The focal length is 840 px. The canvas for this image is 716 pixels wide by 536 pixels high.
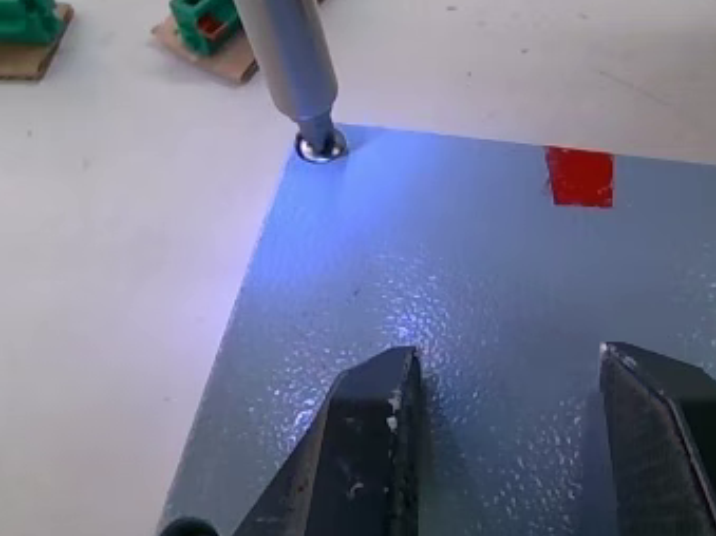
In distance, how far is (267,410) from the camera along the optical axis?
10.5 cm

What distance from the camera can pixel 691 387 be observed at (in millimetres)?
78

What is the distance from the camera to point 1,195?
195 millimetres

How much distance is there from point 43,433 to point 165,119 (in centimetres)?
8.1

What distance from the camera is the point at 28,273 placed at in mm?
181

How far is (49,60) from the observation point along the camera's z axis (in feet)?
0.709

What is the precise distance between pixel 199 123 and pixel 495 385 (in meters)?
0.122

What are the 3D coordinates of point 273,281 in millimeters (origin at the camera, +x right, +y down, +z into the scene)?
(-12, 2, 118)

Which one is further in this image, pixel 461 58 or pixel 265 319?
pixel 461 58

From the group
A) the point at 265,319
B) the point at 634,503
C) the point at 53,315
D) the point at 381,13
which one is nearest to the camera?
the point at 634,503

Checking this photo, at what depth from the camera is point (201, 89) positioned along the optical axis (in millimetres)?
208

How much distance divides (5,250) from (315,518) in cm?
14.2

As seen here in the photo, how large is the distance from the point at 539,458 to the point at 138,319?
0.325 feet

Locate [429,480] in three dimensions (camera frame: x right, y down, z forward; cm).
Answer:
(0.9, 2.6, 9.9)

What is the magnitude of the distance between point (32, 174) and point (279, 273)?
0.339 feet

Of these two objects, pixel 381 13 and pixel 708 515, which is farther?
pixel 381 13

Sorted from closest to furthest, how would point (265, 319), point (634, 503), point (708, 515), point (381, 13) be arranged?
point (708, 515) < point (634, 503) < point (265, 319) < point (381, 13)

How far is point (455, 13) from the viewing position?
0.700 feet

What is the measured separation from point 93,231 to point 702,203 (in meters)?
0.127

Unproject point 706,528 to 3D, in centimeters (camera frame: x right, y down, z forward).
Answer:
(2.8, 2.1, 6.3)

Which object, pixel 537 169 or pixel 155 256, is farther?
pixel 155 256

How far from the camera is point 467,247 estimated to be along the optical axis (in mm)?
118

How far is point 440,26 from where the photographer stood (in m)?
0.212
